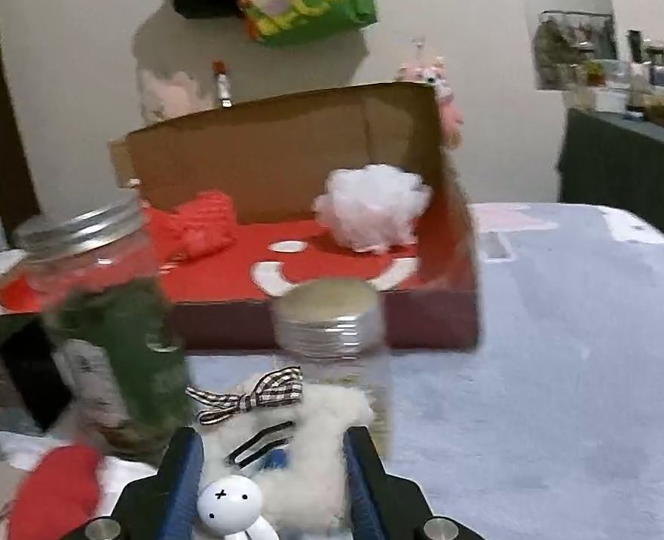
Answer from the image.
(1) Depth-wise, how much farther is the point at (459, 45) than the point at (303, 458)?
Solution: ~1.071 m
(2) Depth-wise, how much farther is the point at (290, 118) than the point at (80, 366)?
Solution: ~0.302 m
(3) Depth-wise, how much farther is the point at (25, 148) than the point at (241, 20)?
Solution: ~0.232 m
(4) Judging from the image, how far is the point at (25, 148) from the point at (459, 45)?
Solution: ~1.537 m
